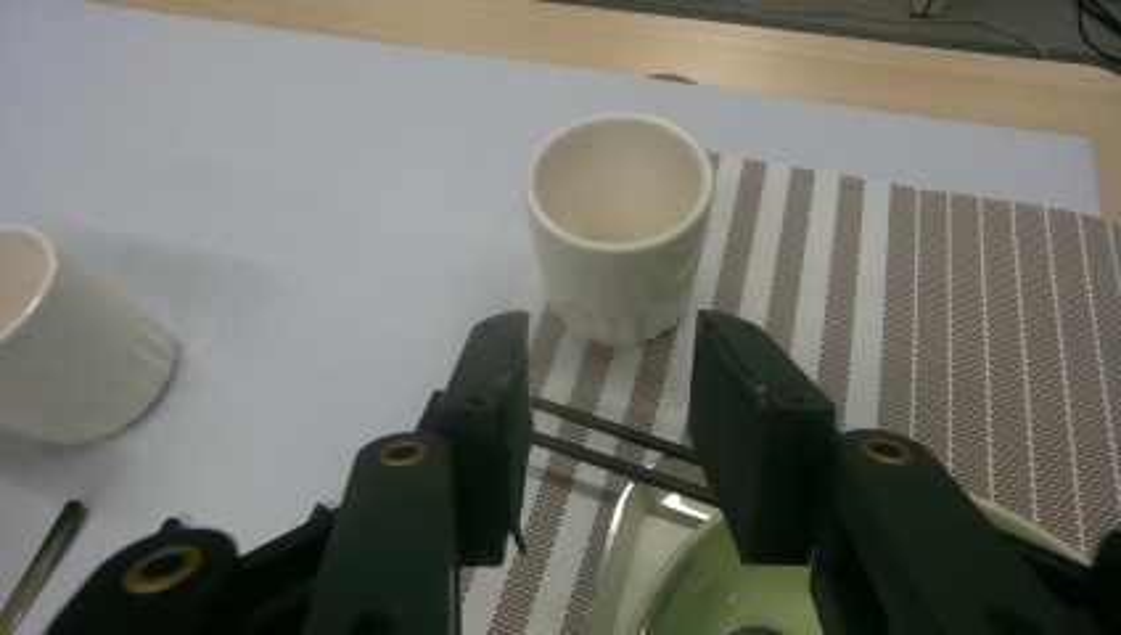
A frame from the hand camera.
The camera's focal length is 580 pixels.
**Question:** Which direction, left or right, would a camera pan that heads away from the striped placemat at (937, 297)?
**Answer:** left

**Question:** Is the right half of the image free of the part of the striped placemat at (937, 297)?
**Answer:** no

